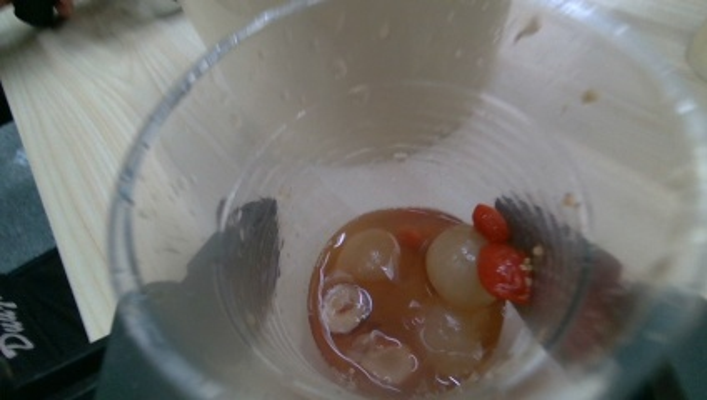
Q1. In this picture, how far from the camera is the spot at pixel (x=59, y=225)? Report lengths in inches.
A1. 6.8 inches.

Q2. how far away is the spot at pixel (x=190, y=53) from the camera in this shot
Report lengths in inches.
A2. 9.4 inches.

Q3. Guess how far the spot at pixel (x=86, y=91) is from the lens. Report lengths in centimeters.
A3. 23.6 centimeters.

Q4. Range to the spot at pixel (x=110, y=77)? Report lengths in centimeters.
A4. 24.0 centimeters.

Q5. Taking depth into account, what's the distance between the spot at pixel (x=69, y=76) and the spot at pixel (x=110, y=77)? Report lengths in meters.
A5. 0.037 meters.

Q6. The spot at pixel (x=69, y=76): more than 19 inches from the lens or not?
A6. No.

